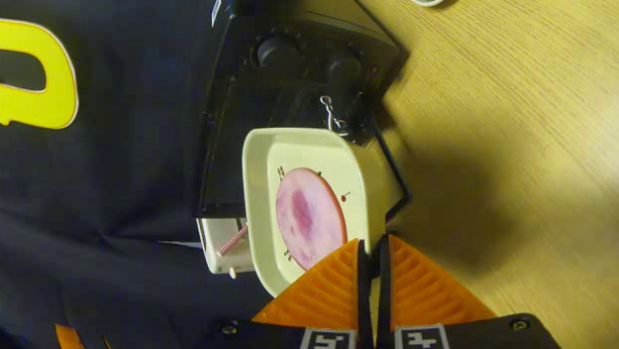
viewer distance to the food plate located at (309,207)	0.198 meters.
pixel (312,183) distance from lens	0.191 meters.
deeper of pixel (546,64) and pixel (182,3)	Pixel (182,3).
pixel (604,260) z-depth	0.142 meters.
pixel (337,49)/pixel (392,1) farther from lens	Pixel (392,1).
